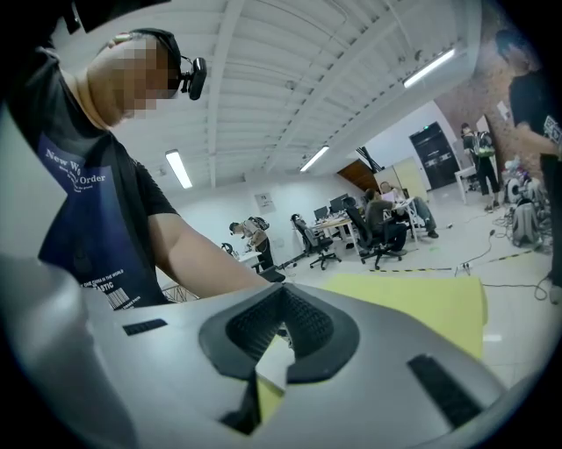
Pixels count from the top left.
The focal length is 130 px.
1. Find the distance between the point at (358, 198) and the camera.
5.632 meters
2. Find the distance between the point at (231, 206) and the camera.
3.336 meters
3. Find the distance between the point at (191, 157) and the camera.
2.109 meters
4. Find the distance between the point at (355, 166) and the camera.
4.958 meters
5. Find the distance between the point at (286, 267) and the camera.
3.383 meters
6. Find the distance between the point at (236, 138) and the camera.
2.194 meters
